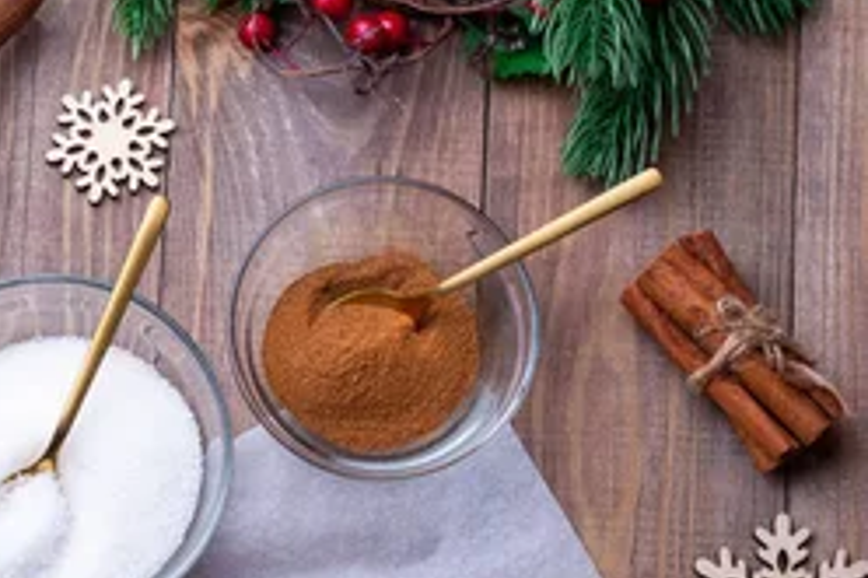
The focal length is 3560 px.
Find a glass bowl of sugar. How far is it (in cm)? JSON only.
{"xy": [99, 467], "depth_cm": 112.8}
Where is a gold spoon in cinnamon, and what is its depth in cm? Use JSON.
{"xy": [509, 250], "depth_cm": 109.2}
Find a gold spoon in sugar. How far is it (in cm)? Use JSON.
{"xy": [36, 485], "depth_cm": 112.2}
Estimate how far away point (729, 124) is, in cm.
115.6
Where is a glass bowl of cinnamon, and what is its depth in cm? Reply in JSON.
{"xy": [383, 331], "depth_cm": 113.0}
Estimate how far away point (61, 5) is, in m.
1.158
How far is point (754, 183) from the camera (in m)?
1.154
